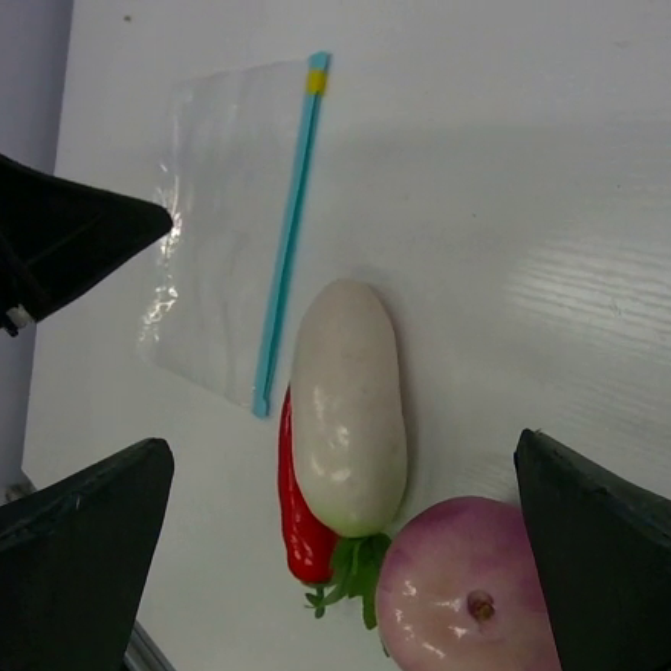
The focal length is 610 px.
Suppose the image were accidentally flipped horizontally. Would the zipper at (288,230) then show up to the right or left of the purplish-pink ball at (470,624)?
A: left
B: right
B
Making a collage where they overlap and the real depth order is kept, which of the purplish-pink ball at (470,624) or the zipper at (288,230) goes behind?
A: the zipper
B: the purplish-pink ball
A
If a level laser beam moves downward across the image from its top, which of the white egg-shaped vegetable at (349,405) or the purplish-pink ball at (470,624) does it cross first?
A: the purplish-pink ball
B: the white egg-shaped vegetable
B
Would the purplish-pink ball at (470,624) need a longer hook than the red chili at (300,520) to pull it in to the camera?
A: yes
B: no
B
